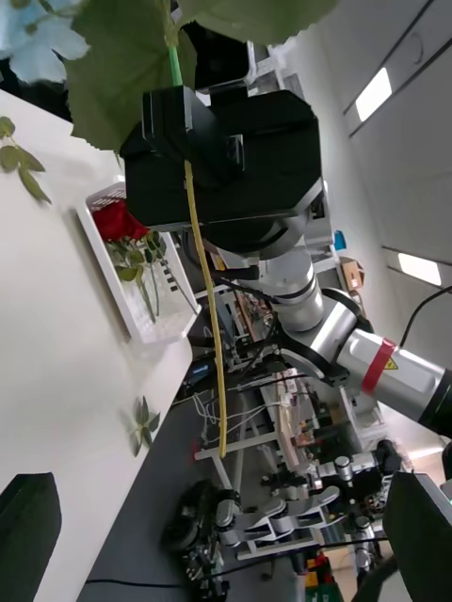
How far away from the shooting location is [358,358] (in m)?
0.539

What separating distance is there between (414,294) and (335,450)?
3064 millimetres

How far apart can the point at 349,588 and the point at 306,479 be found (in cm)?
339.9

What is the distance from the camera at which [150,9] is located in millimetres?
186

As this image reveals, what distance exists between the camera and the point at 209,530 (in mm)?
2210

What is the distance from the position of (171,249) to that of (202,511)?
1886 millimetres

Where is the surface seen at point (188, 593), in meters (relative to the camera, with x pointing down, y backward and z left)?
(1.690, -2.109, 0.203)

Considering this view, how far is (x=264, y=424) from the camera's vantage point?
4528mm

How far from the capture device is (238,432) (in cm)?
365.1

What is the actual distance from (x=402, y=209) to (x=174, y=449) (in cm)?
402.4

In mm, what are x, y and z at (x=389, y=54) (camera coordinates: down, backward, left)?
(-2466, -3631, -1645)

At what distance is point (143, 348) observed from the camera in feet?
2.597

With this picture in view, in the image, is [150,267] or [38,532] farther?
[150,267]

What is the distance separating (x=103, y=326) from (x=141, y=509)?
5.363 feet

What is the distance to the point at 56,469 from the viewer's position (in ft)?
1.598

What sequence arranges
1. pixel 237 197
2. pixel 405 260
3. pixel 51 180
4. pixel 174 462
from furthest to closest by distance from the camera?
pixel 405 260 > pixel 174 462 > pixel 51 180 > pixel 237 197

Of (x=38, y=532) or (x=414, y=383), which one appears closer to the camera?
(x=38, y=532)

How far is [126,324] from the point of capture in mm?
788

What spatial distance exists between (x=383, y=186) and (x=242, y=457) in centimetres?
390.0

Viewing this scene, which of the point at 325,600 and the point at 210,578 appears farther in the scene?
the point at 325,600

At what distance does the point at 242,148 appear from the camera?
0.205m

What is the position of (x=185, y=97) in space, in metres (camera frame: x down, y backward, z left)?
(-0.084, -0.151, 0.016)

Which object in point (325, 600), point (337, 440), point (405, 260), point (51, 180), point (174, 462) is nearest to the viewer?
point (51, 180)
